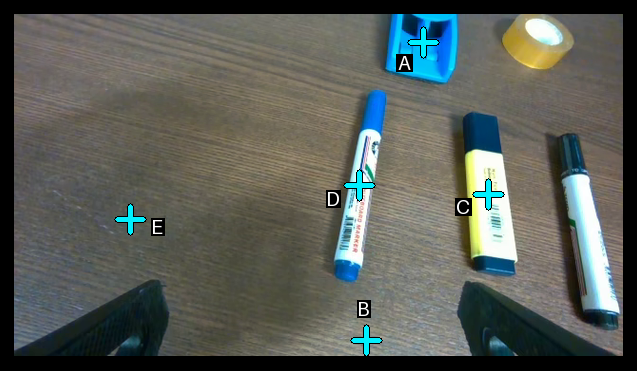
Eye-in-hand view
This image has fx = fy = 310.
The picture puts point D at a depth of 7.5 inches.
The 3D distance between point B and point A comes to 9.5 inches.
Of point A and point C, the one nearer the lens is point C.
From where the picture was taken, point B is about 6.5 inches away.
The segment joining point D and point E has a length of 5.4 inches.
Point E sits 7.1 inches from the camera.
